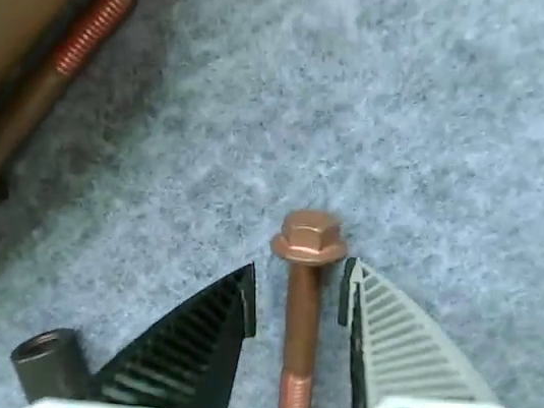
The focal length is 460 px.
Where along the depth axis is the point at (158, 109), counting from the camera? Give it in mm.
Maybe 117 mm.

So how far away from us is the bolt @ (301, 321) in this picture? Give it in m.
It's roughly 0.121 m from the lens.

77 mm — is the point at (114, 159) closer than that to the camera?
No.

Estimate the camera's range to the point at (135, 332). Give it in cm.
It's roughly 13.4 cm from the lens.

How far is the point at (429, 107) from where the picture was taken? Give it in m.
I'd estimate 0.112 m.

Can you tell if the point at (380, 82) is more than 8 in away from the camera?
No.

